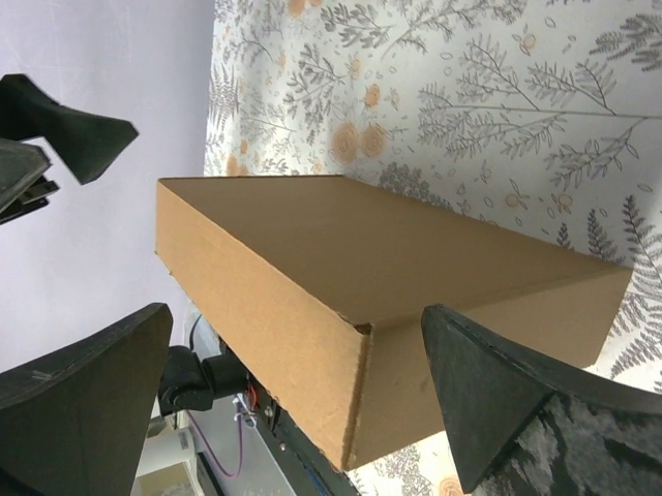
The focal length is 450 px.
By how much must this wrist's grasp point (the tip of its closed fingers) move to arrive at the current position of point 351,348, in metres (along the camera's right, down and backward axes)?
(0.018, 0.015, -0.007)

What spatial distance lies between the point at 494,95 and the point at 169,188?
224 millimetres

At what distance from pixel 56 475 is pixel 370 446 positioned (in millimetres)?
121

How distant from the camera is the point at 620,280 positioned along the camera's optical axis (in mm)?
243

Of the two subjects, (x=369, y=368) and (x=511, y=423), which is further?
(x=369, y=368)

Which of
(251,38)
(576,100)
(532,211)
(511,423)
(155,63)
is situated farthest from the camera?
(155,63)

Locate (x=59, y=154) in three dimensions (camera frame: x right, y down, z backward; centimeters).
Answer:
(-22.1, -7.6, -34.7)

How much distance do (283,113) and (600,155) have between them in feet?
1.162

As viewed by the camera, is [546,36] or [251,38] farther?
[251,38]

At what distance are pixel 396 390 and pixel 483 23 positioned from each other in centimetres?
25.5

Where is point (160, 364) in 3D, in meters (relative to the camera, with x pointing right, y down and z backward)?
(-0.053, 0.036, -0.135)

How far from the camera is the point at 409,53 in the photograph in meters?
0.359

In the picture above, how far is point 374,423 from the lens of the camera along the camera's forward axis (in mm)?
167

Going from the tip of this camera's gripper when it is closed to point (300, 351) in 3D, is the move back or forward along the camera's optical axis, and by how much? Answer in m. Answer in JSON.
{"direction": "forward", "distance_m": 0.033}

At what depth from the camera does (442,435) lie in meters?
0.369

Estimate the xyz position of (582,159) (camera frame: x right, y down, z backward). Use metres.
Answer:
(0.142, -0.050, -0.262)

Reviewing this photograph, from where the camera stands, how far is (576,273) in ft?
0.752

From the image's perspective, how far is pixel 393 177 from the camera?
386 millimetres

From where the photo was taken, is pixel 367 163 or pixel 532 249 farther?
pixel 367 163

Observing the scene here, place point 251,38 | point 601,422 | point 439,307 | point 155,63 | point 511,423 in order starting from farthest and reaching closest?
1. point 155,63
2. point 251,38
3. point 439,307
4. point 511,423
5. point 601,422

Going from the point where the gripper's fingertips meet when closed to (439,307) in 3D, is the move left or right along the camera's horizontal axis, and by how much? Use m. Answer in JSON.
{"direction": "right", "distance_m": 0.044}

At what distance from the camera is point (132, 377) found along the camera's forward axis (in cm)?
11.1

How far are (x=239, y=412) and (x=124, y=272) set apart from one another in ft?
1.122

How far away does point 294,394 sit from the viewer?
0.190 meters

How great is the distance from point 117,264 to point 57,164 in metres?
0.208

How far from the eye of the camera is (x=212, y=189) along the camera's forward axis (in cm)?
30.4

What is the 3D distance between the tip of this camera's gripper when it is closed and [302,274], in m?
0.040
